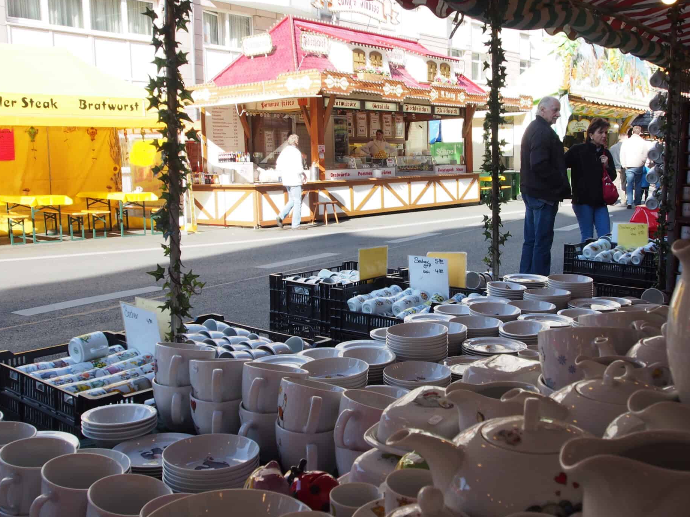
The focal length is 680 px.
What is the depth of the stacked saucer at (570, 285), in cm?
324.6
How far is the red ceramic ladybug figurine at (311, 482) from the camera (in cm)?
118.9
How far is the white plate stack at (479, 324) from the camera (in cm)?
264.1
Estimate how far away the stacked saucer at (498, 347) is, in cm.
226.6
